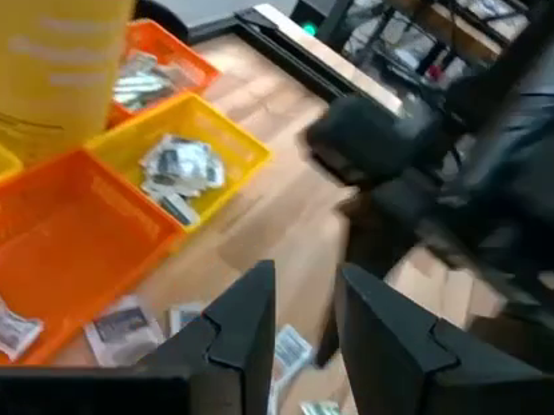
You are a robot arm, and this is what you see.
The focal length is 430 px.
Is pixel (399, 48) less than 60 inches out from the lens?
nope
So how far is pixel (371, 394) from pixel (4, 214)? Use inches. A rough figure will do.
12 inches
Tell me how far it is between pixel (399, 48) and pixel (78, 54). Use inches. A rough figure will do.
108 inches
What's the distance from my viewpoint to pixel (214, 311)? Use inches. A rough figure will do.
3 inches
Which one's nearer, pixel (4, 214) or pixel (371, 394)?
pixel (371, 394)
